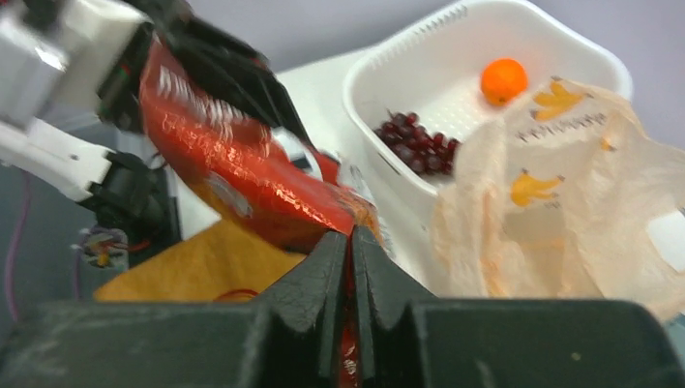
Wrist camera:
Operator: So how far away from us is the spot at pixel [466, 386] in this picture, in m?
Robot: 0.029 m
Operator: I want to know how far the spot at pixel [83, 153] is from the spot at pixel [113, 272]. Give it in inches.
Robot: 7.8 in
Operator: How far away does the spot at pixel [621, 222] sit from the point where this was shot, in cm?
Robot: 43.7 cm
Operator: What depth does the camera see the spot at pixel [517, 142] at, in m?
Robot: 0.394 m
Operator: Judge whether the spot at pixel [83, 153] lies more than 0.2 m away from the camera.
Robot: yes
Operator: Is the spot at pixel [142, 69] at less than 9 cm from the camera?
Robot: no
